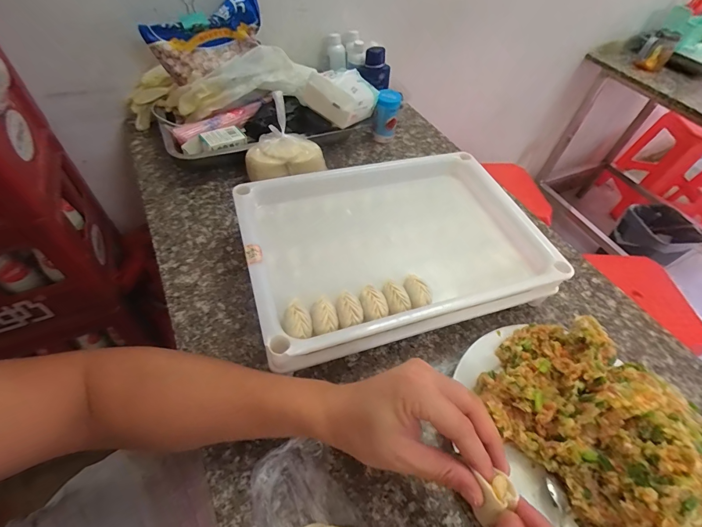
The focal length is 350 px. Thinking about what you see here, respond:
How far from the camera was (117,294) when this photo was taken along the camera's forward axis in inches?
27.32

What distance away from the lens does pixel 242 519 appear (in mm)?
314

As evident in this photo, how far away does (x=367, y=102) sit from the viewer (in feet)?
1.970

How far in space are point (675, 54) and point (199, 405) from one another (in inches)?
64.80

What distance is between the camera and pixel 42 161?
1.969 ft

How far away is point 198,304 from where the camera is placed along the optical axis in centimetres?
44.7

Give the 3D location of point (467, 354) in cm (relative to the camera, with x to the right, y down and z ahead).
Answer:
(13.8, 10.8, 40.9)

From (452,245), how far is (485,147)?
1.200 m

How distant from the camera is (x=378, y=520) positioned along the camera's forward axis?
0.323 metres

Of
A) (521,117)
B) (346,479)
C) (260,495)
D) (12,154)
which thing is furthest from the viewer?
(521,117)

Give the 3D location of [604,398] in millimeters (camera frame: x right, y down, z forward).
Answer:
(240, 128, 327)

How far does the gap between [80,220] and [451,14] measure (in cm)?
113.9

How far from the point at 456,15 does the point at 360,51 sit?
1.771 ft

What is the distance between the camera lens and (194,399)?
307 mm

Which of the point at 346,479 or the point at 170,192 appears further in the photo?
the point at 170,192

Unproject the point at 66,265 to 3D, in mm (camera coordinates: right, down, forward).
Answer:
(-492, 4, 597)

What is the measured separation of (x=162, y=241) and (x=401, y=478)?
43.9cm

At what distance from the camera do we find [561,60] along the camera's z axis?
1201mm

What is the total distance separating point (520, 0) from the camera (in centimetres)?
105.6

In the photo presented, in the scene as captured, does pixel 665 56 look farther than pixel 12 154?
Yes

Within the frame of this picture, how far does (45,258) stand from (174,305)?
306mm

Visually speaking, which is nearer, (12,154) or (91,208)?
(12,154)

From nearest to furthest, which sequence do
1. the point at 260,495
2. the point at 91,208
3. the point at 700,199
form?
the point at 260,495, the point at 91,208, the point at 700,199
